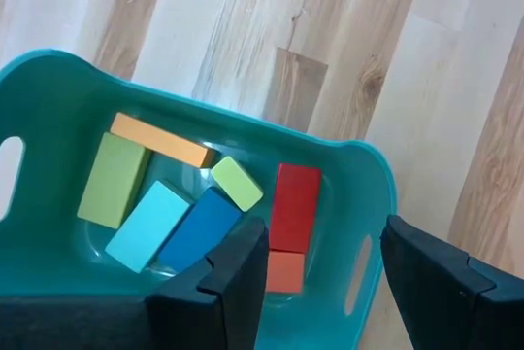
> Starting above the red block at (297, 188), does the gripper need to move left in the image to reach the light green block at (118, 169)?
yes
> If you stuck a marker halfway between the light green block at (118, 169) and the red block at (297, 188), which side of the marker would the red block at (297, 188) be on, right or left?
right
